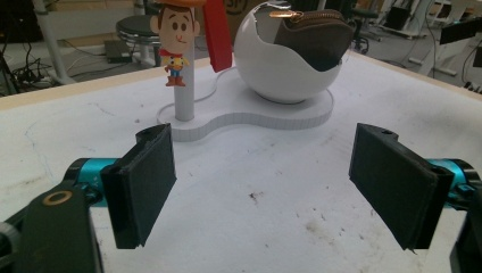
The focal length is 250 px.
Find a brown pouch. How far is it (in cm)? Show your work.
Location: (315, 32)
Opposite edges: (274, 41), (351, 39)
Apparent size = sqrt((351 - 274)**2 + (41 - 39)**2) = 77 px
Actual size ~ 8.1 cm
Distance = focal length * actual size / apparent size = 250 * 8.1 / 77 = 26.3 cm
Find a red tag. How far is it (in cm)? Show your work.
Location: (218, 38)
Opposite edges: (206, 37), (229, 33)
Apparent size = sqrt((229 - 206)**2 + (37 - 33)**2) = 23 px
Actual size ~ 2.0 cm
Distance = focal length * actual size / apparent size = 250 * 2.0 / 23 = 21.7 cm
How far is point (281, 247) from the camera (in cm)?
17.3
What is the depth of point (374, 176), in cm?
9.0
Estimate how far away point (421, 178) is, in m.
0.069
